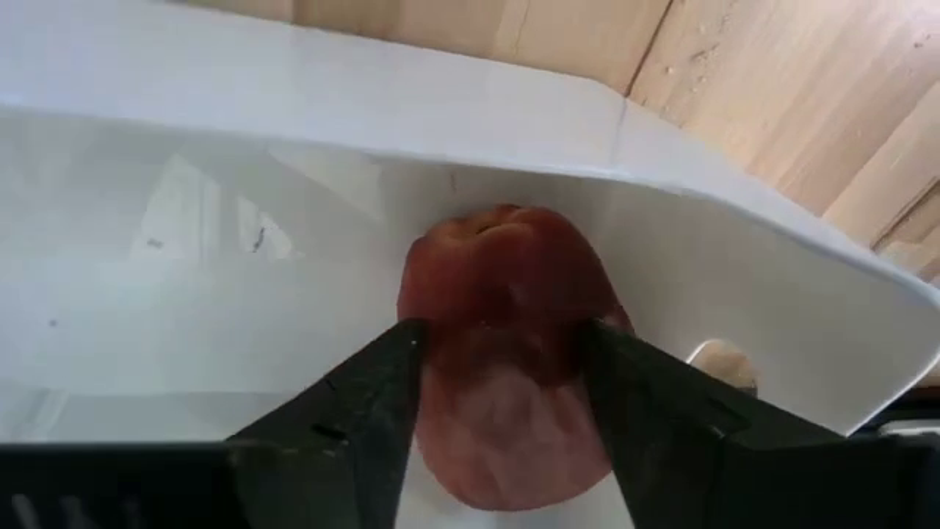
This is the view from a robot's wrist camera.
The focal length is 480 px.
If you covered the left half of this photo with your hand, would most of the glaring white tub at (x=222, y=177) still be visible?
No.
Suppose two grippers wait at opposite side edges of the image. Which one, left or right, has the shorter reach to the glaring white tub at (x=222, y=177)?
Left.
